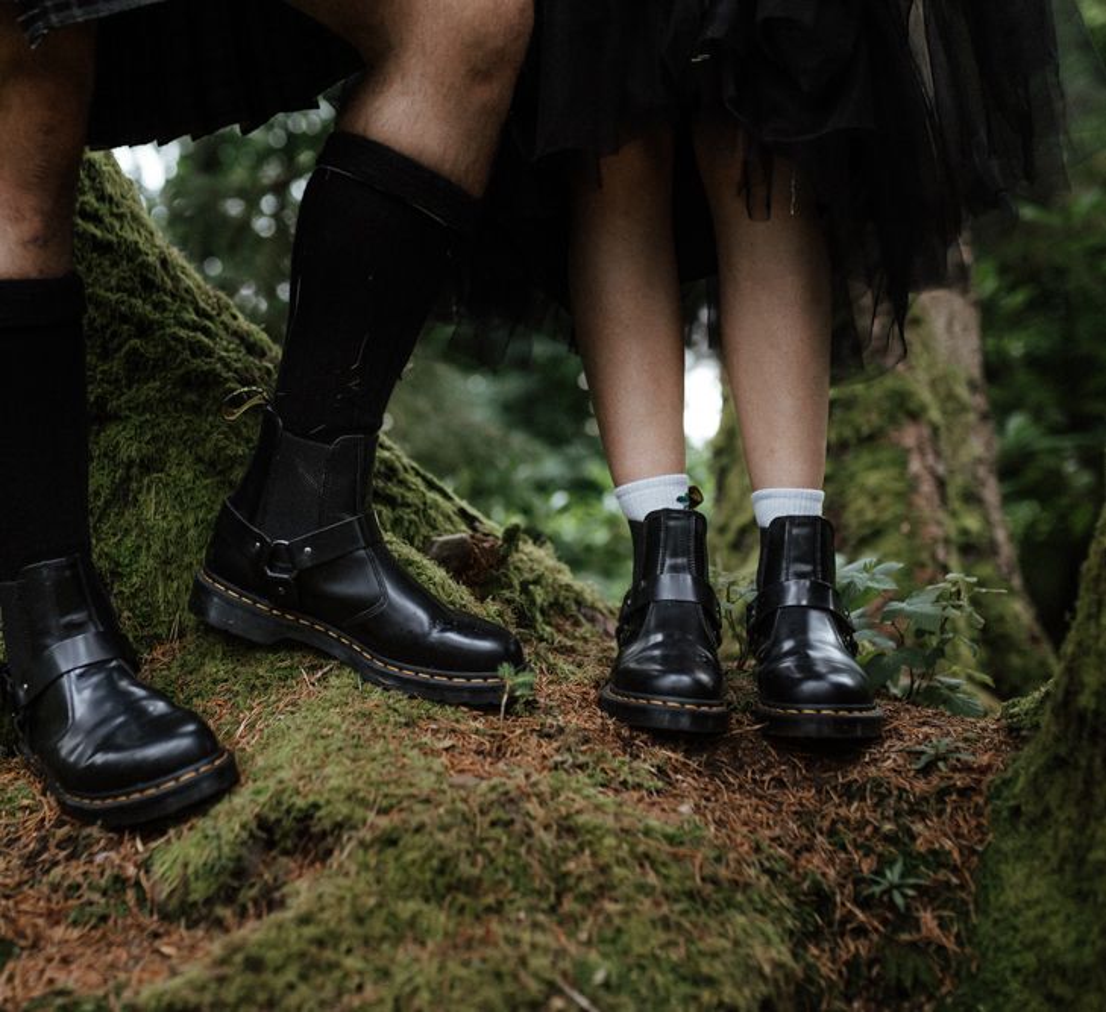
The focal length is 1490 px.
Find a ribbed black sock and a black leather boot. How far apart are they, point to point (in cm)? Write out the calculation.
Ribbed black sock: at (361, 284), depth ≈ 119.9 cm
Black leather boot: at (337, 578), depth ≈ 123.6 cm
Difference in the image plane ≈ 24.1 cm
Depth difference = 123.6 - 119.9 = 3.7 cm
Total distance = √(difference in the image plane² + depth difference²) = √(24.1² + 3.7²) = 24.4 cm
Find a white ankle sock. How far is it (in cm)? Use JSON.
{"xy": [653, 495], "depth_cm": 131.5}
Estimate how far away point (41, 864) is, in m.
1.108
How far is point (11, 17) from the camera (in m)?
1.111
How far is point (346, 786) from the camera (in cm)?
107.4
